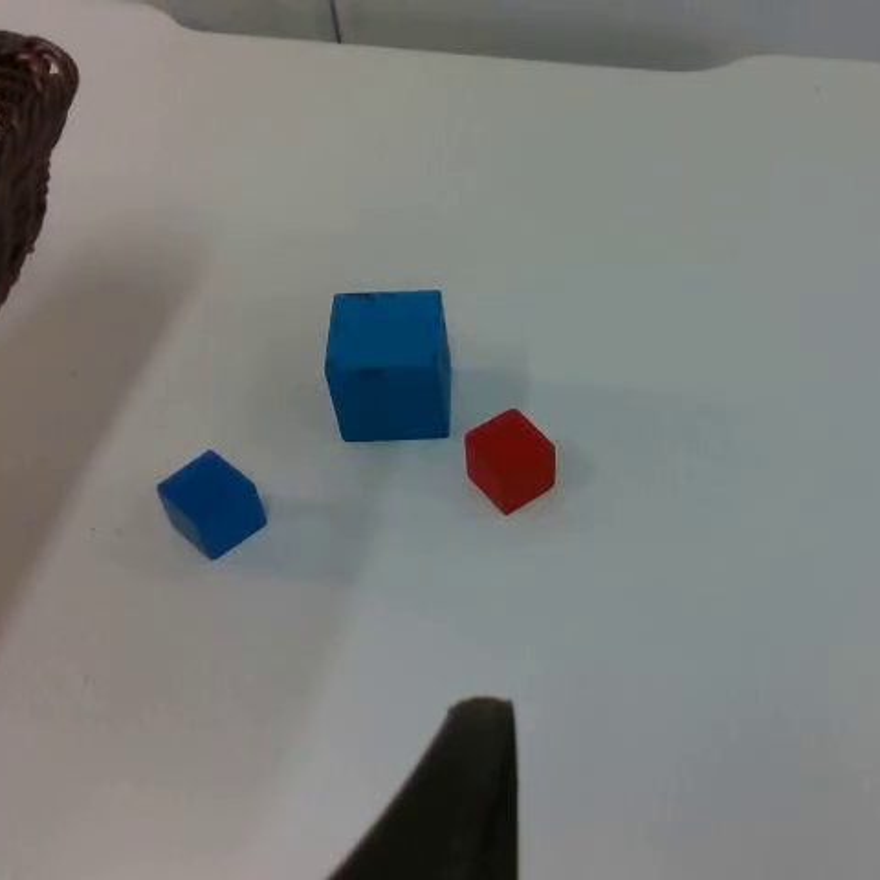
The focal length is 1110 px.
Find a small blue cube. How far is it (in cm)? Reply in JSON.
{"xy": [209, 501], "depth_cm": 46.2}
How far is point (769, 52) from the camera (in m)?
0.727
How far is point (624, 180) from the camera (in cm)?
64.2
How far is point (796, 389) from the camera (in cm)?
53.1
